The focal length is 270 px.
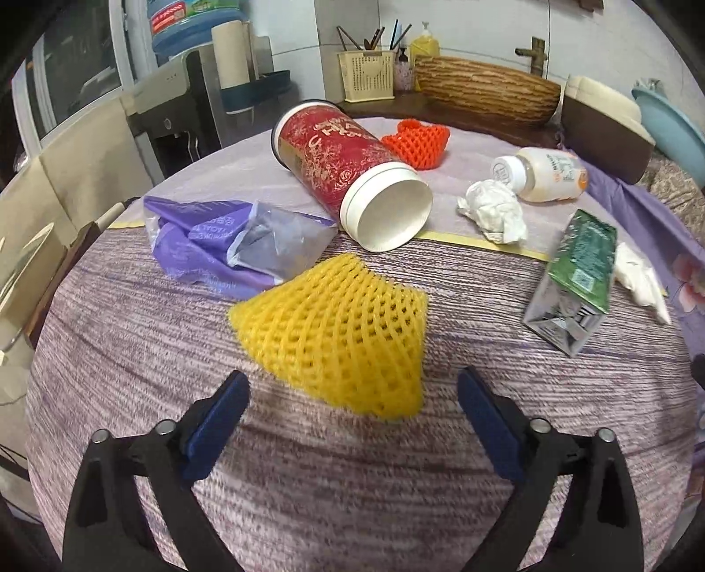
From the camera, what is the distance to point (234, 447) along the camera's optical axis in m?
0.114

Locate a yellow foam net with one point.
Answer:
[339,334]

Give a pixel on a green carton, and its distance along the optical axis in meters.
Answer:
(577, 276), 0.109 meters

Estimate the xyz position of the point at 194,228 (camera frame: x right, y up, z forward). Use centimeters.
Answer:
(-10.5, 4.4, 15.3)

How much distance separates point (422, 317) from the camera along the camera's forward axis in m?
0.141

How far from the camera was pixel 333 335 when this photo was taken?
0.414 ft

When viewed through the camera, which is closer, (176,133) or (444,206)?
(444,206)

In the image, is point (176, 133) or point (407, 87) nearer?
point (176, 133)

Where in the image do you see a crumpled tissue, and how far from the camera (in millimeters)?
[493,211], 180 millimeters

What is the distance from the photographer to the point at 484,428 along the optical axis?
0.080 meters

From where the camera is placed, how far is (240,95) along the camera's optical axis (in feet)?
1.421

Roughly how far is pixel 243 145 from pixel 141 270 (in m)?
0.288

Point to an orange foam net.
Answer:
[419,141]

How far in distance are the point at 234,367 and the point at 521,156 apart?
1.003 ft

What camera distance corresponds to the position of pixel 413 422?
4.74 inches

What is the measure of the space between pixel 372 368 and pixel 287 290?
0.202 ft

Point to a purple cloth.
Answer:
[637,210]

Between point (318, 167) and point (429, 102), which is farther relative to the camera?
point (429, 102)

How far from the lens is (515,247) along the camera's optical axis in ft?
0.633

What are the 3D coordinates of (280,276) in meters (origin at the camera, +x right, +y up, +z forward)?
(-0.044, 0.011, 0.157)

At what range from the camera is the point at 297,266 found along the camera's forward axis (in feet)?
0.536

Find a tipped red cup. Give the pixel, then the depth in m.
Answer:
(347, 175), 0.161 m

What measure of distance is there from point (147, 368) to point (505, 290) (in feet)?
0.838
